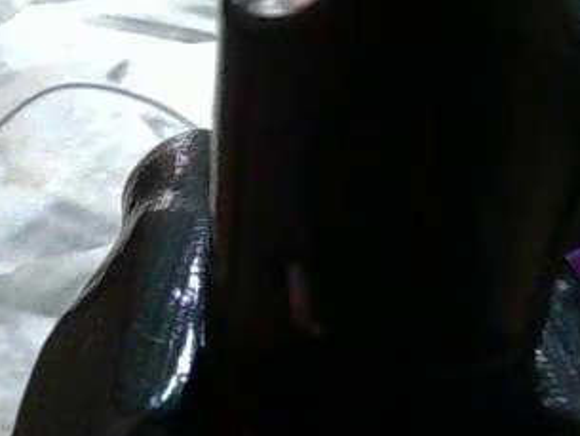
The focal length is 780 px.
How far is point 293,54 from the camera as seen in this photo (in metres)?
0.056

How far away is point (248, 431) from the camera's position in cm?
6.5

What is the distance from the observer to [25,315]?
1.170m

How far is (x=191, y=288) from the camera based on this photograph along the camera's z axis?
2.62 inches

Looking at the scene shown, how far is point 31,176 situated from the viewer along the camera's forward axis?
1409mm

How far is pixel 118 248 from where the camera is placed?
0.238 feet
